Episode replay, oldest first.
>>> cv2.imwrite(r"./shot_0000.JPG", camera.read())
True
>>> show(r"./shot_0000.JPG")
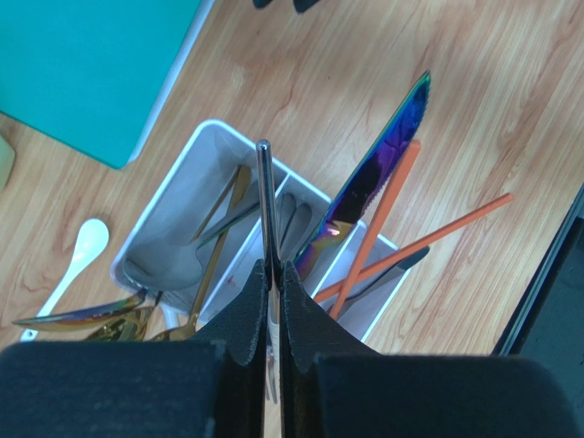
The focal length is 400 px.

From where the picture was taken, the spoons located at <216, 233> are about 10.0 inches away.
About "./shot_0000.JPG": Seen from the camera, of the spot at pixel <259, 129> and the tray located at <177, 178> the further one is the spot at pixel <259, 129>.
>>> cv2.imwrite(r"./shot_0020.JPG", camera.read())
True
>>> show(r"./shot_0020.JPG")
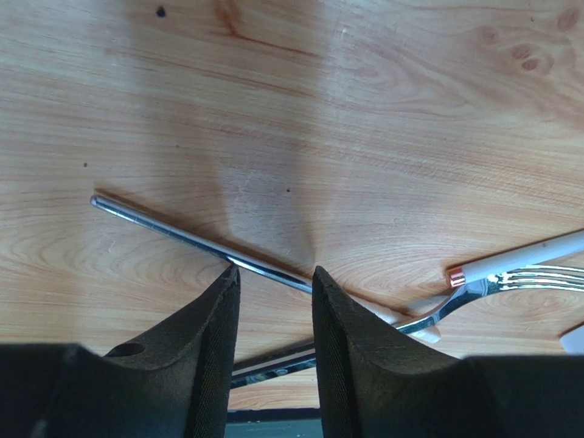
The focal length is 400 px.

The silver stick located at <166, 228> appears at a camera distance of 4.9 inches.
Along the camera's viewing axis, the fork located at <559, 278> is 7.7 inches out.
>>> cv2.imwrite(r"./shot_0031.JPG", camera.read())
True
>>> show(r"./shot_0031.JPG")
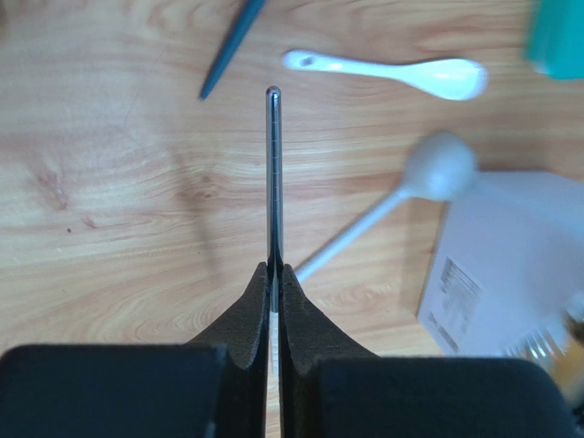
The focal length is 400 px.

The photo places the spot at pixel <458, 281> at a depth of 11.8 inches.
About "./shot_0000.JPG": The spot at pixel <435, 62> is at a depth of 13.0 inches.
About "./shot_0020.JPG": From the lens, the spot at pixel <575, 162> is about 5.2 inches away.
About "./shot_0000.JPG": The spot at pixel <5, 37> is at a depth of 11.9 inches.
